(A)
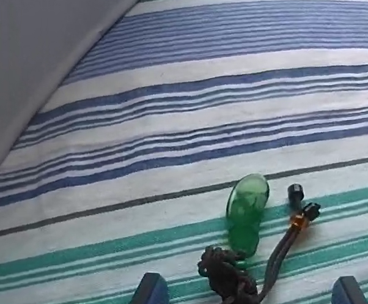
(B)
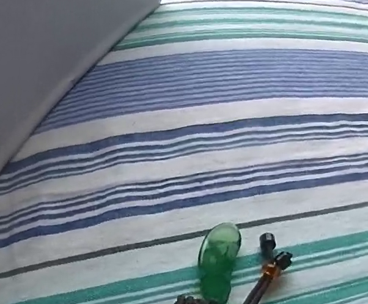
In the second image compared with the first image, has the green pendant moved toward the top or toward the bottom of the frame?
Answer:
toward the bottom
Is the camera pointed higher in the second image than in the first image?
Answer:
yes
